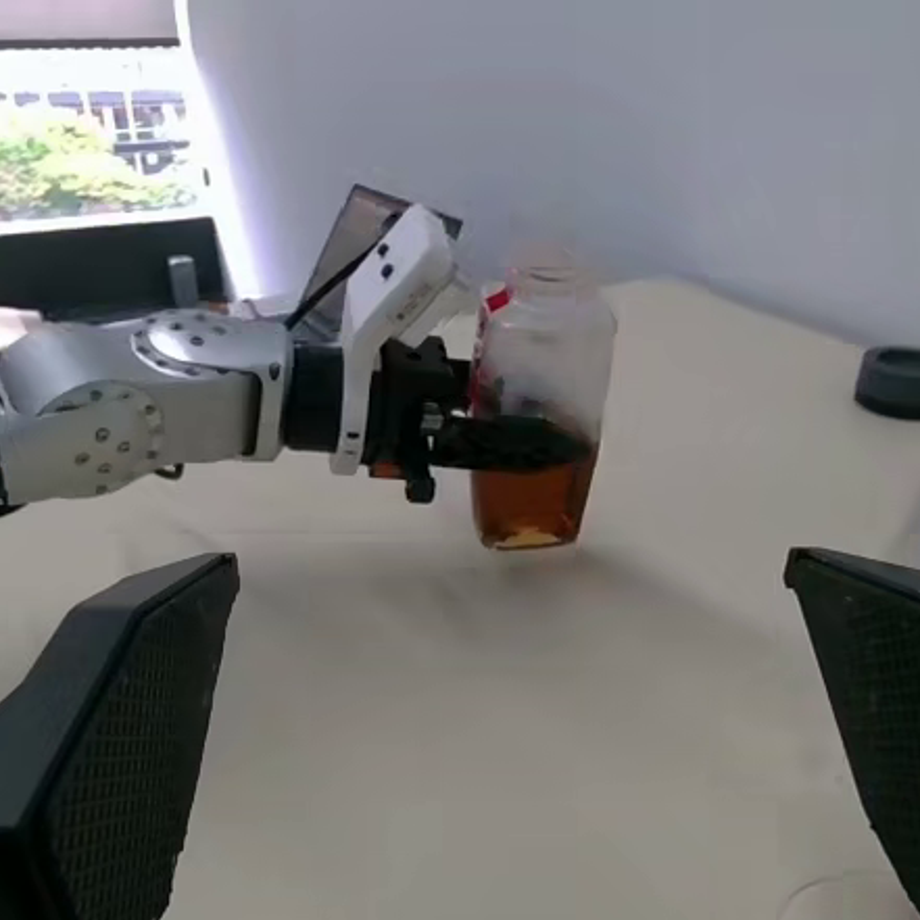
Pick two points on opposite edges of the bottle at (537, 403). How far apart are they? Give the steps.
Physical size ≈ 14.7 cm
Endpoints: (514, 547), (562, 252)
Apparent size = √((562 - 514)² + (547 - 252)²) = 299 px
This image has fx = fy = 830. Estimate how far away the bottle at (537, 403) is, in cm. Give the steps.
Distance from the camera = focal length · physical size / apparent size = 830 · 14.7 / 299 = 40.8 cm
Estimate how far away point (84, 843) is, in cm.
6.2
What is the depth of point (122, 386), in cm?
31.1
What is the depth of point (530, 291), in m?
0.37
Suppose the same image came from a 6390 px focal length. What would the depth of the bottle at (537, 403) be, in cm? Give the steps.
Distance from the camera = focal length · physical size / apparent size = 6390 · 14.7 / 299 = 314.2 cm
